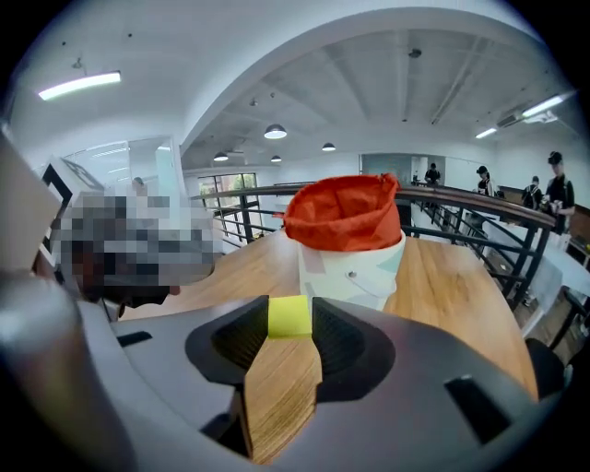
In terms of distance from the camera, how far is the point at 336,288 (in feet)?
0.57

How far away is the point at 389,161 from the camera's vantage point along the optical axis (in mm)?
5068

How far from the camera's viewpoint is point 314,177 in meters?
6.95

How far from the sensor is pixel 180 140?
220.3cm

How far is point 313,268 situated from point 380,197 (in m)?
0.18

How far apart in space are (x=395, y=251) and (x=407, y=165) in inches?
287.91

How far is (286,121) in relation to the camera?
4.56 metres

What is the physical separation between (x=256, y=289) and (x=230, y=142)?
731.7 cm

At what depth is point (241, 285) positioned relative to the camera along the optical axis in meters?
0.40

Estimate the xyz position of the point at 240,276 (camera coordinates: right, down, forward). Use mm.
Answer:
(-170, 149, 436)

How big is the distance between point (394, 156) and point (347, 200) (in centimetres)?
714.9

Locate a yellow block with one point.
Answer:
(289, 317)

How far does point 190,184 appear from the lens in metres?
5.09

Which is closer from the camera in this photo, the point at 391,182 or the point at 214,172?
the point at 391,182

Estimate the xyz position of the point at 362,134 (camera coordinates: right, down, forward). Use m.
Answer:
(3.088, -4.201, 4.878)

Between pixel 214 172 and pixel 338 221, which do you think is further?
pixel 214 172

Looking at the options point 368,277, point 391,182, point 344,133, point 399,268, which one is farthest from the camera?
point 344,133

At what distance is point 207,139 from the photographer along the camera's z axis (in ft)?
15.43
